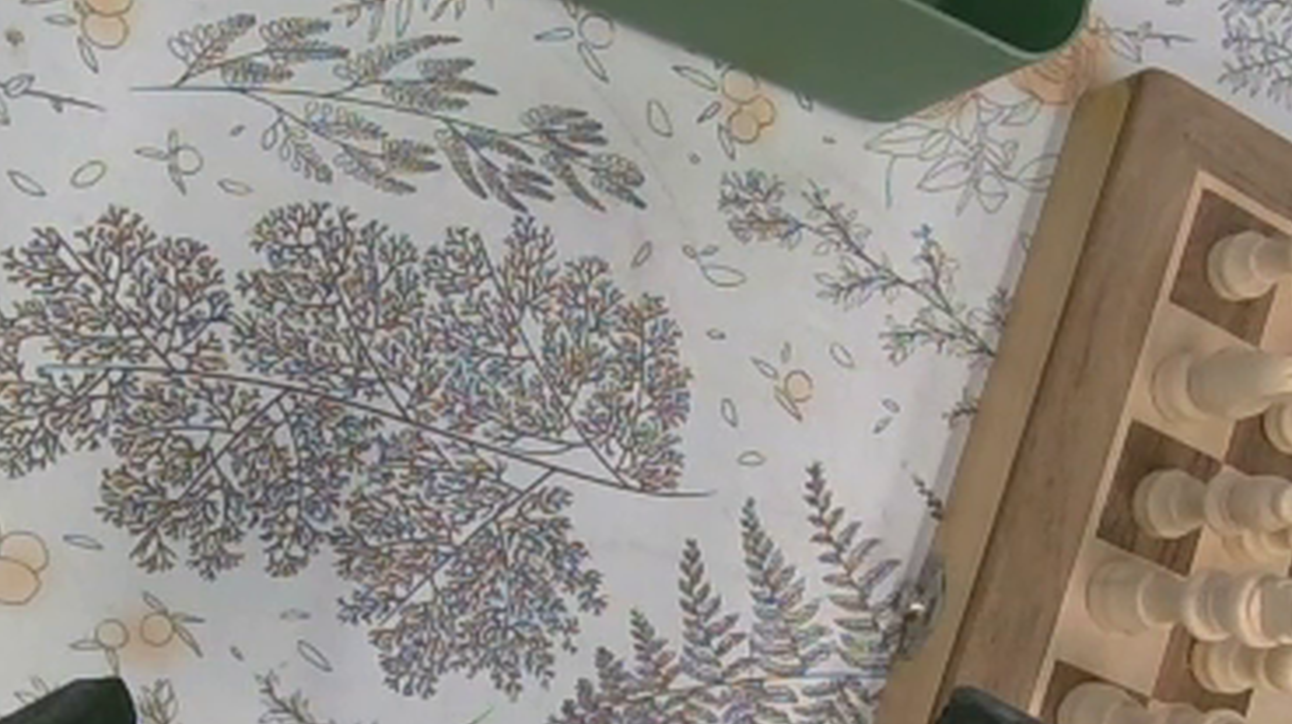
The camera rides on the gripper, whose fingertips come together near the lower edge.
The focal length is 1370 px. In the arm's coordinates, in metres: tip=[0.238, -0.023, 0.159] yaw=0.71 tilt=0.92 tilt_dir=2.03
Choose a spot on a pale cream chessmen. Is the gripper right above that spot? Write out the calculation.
Pale cream chessmen: pixel (1248, 260)
Where the gripper would land: (307, 628)
Gap right in the image ≈ 0.220 m
Gap up in the image ≈ 0.090 m
Image right, in the arm's axes = (cos(yaw), sin(yaw)) = (cos(0.71), sin(0.71)) = (0.758, 0.652)
Image up, in the arm's axes = (-sin(yaw), cos(yaw)) = (-0.652, 0.758)
Move = gap right × image right + gap up × image up = 0.220 × (0.758, 0.652) + 0.090 × (-0.652, 0.758) = (0.108, 0.212) m
New position = tip + move = (0.238, -0.023) + (0.108, 0.212) = (0.346, 0.189) m
Length of the move = √(0.108² + 0.212²) = 0.238 m
Lined up (within 0.02 m)? 0.238 ≥ 0.02, so no
